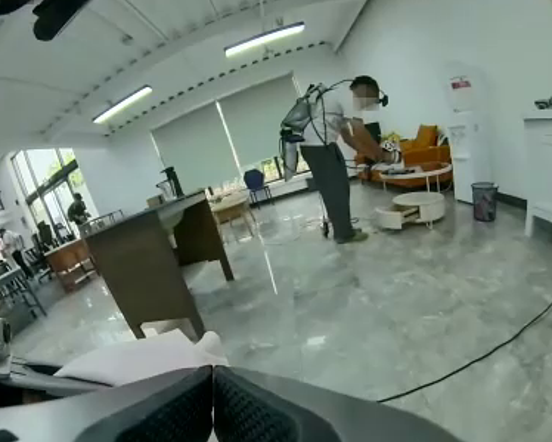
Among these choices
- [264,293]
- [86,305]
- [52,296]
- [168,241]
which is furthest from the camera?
[52,296]

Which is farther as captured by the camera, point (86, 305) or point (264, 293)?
point (86, 305)

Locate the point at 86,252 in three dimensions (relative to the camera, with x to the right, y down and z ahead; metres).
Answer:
(-3.144, 0.417, 2.853)

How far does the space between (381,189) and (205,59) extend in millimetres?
3511

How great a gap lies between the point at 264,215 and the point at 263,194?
3.843 feet

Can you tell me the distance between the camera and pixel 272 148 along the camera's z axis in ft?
14.845

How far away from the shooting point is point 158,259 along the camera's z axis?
0.884m

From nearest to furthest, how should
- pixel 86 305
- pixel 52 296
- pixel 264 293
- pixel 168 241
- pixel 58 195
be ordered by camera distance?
pixel 168 241 < pixel 264 293 < pixel 86 305 < pixel 52 296 < pixel 58 195

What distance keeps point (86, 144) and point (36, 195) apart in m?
1.955

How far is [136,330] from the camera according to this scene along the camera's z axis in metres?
0.977

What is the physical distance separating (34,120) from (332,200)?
4.409 metres

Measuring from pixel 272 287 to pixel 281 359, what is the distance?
0.645m

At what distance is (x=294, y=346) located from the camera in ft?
2.992

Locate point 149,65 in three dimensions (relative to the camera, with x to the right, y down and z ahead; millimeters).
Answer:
(-1621, -2308, 2612)

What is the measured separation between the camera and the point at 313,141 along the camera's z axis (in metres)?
1.680

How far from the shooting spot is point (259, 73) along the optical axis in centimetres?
416.9

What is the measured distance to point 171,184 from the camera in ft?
3.815

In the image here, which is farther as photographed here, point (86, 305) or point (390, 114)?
point (390, 114)

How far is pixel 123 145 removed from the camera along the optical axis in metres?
4.135

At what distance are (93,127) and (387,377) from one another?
5.498 metres

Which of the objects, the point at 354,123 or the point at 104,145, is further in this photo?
the point at 104,145

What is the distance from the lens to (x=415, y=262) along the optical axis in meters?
1.355

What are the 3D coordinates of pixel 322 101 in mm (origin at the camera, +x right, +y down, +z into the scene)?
(357, -857, 1600)
